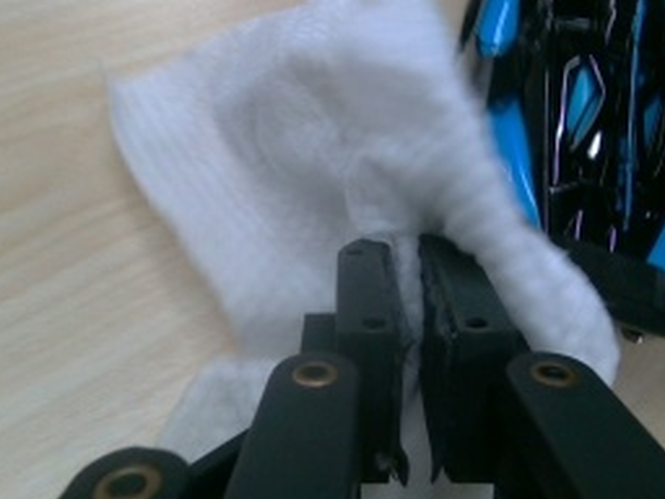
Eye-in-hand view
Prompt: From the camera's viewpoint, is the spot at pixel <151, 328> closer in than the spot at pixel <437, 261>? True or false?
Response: False

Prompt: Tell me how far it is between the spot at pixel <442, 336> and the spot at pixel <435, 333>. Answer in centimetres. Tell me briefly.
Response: Close to 0.4 cm.

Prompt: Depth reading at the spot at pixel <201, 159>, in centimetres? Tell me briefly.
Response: 10.9 cm, roughly.

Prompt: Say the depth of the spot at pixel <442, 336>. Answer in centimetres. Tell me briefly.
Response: It's 7.2 cm away.

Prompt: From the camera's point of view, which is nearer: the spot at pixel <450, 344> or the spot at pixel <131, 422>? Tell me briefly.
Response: Closer: the spot at pixel <450, 344>

